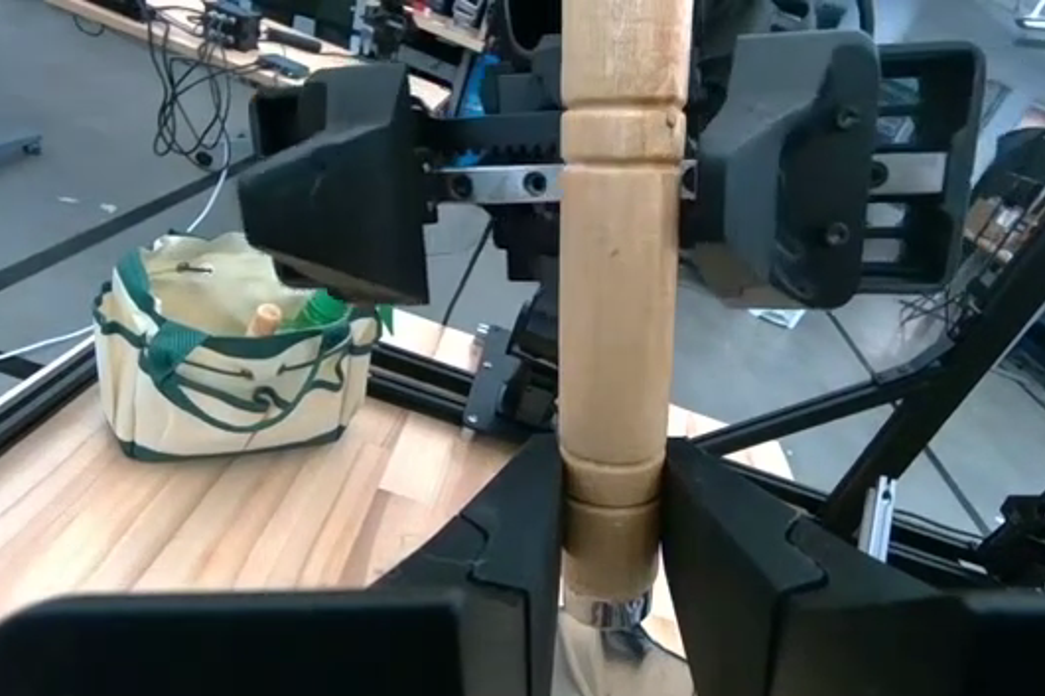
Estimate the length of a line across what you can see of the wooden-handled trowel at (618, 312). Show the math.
Physical size ≈ 1.6 cm
Endpoints: (558, 311), (672, 314)
Size in pixels = √((672 − 558)² + (314 − 311)²) = 114 px
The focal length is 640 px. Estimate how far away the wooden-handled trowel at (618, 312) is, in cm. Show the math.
Distance = focal length × physical size / size in pixels = 640 × 1.6 / 114 = 9.0 cm
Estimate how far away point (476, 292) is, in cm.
297.1
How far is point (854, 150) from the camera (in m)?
0.14
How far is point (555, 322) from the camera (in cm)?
60.7
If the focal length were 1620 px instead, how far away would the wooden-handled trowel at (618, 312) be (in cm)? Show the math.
Distance = focal length × physical size / size in pixels = 1620 × 1.6 / 114 = 22.7 cm
